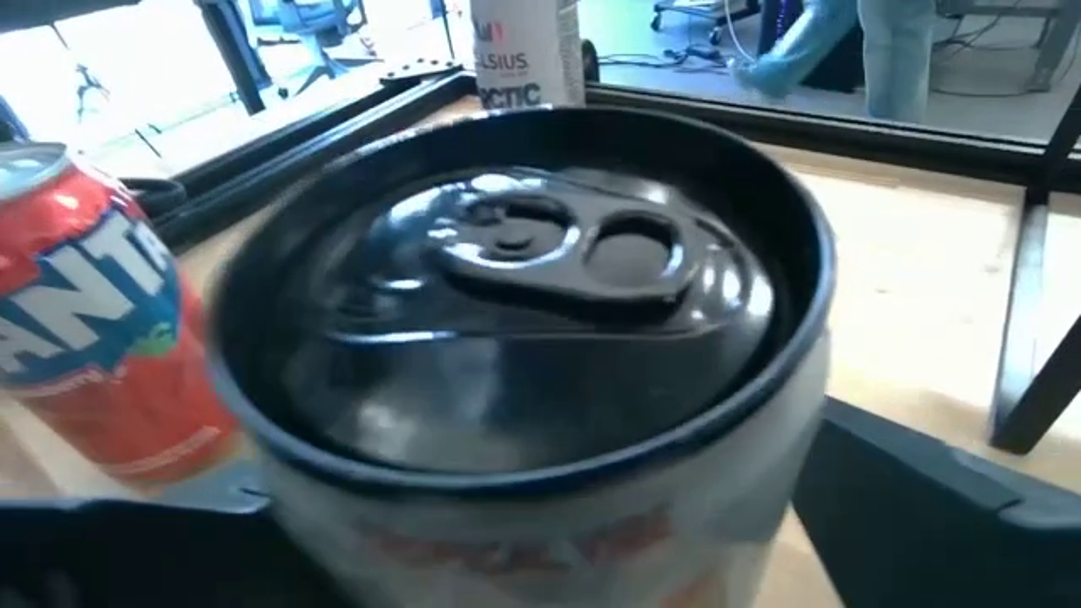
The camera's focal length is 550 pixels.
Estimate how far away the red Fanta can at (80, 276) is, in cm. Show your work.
Physical size: about 13.0 cm
Edge pixels: (43, 144), (140, 485)
Size in the image = sqrt((140 - 43)^2 + (485 - 144)^2) = 355 px
Distance = focal length * physical size / size in the image = 550 * 13.0 / 355 = 20.1 cm
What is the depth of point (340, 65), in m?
3.05
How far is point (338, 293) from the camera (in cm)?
8.7
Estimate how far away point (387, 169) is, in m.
0.10
